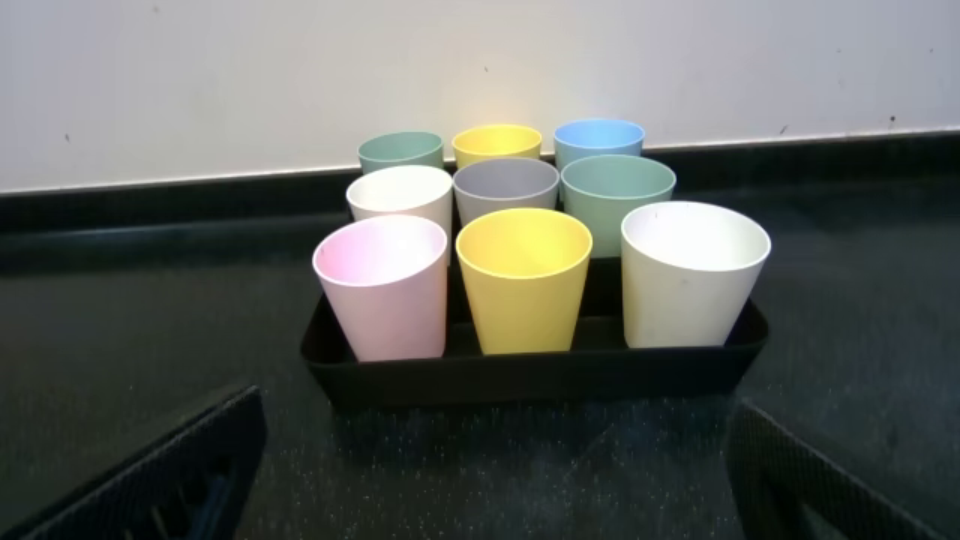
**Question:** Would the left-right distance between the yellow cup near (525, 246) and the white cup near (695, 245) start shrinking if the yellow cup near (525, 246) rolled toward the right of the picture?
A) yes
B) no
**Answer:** A) yes

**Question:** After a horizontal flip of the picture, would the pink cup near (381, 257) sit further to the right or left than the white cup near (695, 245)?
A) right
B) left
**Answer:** A) right

